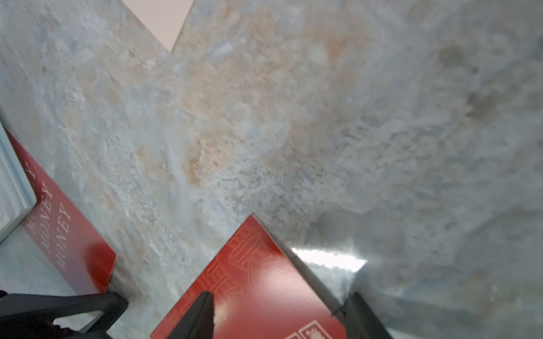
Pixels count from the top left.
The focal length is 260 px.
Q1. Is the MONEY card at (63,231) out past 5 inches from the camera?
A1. yep

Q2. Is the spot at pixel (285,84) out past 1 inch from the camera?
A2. yep

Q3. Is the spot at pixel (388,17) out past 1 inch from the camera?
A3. yep

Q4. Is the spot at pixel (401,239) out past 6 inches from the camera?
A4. nope

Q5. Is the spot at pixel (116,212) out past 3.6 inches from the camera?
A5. yep

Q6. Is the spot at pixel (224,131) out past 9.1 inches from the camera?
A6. nope

